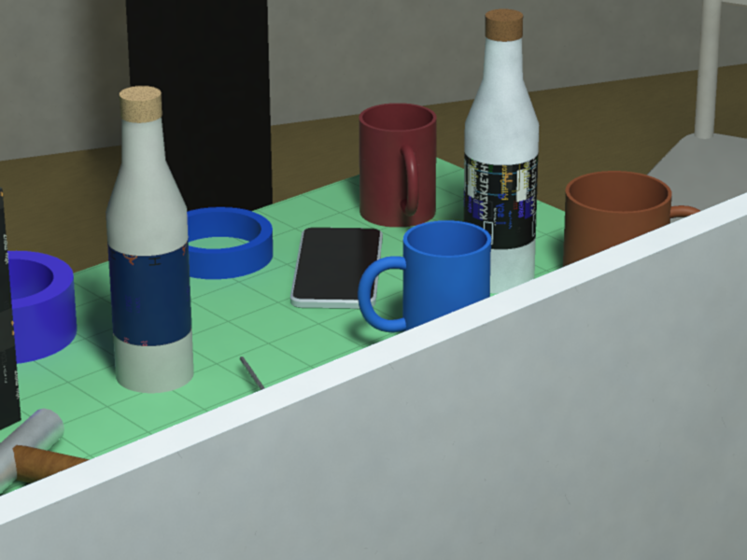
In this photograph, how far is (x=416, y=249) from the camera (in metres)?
1.784

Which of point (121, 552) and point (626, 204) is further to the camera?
point (626, 204)

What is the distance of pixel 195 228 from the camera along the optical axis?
6.475ft

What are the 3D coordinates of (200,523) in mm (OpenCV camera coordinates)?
(-81, 114, 1072)

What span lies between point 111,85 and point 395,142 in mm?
2597

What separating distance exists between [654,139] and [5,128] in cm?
128.5

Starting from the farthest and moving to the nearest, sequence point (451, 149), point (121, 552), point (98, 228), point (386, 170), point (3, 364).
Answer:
point (451, 149) > point (98, 228) > point (386, 170) > point (3, 364) > point (121, 552)

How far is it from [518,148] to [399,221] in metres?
0.202

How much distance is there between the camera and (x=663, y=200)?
1.883 meters

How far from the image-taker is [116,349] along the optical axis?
1.731m

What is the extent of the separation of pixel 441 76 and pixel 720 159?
59.19 inches

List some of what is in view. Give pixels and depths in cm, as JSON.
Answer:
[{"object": "mug", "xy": [433, 273], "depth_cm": 173.5}]

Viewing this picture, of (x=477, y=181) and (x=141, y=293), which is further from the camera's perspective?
(x=477, y=181)

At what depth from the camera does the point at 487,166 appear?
183.4cm

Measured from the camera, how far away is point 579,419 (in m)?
1.242

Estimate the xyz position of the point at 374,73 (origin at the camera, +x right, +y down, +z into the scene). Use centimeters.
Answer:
(0.3, -42.3, 467.1)

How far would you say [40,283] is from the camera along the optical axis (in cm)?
183.4

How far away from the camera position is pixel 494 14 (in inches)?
71.21
